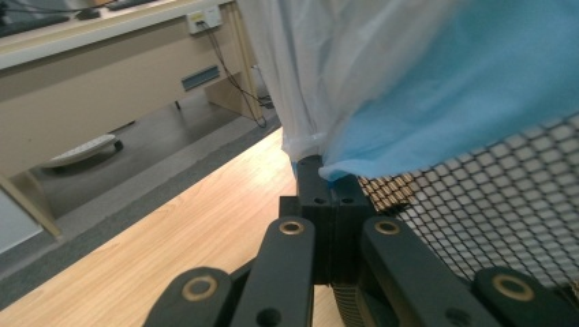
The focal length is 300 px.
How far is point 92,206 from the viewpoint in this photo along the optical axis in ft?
4.582

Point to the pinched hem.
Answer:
[328,166]

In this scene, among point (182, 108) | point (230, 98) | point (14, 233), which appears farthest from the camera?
point (182, 108)

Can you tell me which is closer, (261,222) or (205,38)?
(261,222)

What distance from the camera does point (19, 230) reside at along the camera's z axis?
1.157 meters

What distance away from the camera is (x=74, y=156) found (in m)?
1.598

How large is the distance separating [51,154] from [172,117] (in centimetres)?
92.5

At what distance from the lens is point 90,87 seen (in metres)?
1.182

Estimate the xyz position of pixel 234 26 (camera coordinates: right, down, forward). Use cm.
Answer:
(-28.8, -70.4, 151.3)

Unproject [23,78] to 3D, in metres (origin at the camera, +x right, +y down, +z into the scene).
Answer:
(-0.935, -0.299, 1.032)

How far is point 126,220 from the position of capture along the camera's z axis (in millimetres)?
1285

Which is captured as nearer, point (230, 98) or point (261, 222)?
point (261, 222)

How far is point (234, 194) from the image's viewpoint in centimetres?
41.8

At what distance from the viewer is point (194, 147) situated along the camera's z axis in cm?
168.4

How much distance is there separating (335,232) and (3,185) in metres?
1.465

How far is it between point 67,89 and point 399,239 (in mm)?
1413

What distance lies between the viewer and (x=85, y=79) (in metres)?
1.158

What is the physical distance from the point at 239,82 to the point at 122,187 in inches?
32.96
